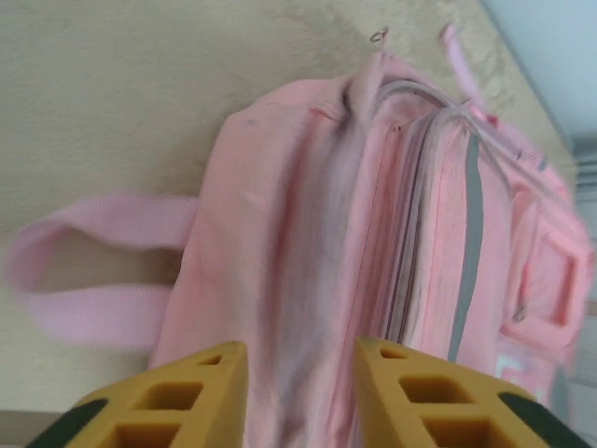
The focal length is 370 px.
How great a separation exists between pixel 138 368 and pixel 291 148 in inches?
4.72

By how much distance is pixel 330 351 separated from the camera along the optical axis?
0.458ft

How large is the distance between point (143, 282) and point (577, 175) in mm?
723

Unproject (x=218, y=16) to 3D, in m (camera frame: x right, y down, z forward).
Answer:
(-0.040, -0.109, 0.191)

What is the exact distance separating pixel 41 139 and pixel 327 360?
141 mm

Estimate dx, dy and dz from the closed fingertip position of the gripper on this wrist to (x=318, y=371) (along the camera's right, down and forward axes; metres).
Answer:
(0.008, 0.022, 0.044)

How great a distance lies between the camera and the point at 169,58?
6.87 inches

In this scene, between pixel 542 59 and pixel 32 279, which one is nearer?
pixel 32 279

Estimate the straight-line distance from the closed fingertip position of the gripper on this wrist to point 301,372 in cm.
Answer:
4.9

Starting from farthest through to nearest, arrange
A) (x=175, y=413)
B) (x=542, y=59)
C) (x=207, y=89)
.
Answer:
(x=542, y=59) → (x=207, y=89) → (x=175, y=413)

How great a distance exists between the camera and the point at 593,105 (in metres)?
0.59

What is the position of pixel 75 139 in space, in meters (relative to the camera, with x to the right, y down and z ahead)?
(-0.091, -0.034, 0.149)

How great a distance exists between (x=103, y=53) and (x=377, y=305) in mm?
161

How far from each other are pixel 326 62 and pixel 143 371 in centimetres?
21.0

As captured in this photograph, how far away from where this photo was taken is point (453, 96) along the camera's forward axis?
1.141 feet

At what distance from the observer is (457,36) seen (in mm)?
354

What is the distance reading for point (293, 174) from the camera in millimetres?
152

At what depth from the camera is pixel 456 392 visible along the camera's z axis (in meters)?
0.07

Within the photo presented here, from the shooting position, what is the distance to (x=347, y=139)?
15.5cm

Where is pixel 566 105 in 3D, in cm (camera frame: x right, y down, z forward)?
(46.3, -19.7, 61.2)

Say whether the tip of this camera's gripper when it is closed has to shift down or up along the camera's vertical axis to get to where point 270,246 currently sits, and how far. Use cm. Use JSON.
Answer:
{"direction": "up", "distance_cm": 2.4}

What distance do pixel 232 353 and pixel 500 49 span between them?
47.9 cm

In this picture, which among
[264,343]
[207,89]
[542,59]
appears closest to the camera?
[264,343]

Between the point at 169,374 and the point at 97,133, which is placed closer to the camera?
the point at 169,374

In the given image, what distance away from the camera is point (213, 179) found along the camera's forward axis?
0.522ft

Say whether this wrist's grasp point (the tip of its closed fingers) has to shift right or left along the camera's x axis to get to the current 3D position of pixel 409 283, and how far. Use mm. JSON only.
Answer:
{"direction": "right", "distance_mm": 51}

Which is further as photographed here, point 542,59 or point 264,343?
point 542,59
